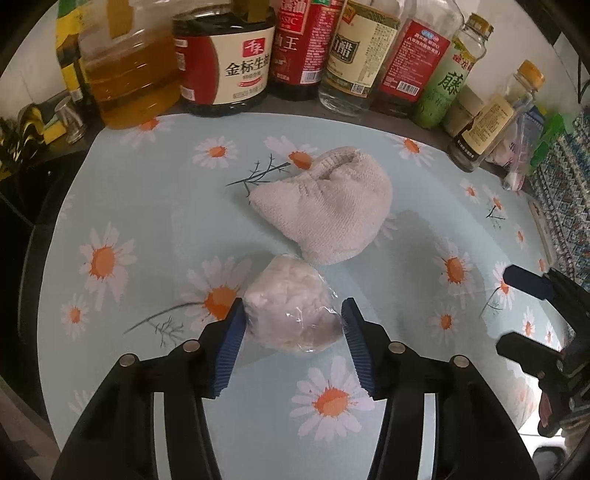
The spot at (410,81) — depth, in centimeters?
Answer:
19.5 centimeters
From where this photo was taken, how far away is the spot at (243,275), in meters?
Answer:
0.147 meters
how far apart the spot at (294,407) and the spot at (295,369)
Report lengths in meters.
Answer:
0.027 meters
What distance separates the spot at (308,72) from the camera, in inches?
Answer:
7.5 inches
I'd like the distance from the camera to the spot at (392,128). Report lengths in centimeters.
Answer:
24.1 centimeters
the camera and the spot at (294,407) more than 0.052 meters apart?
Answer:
yes
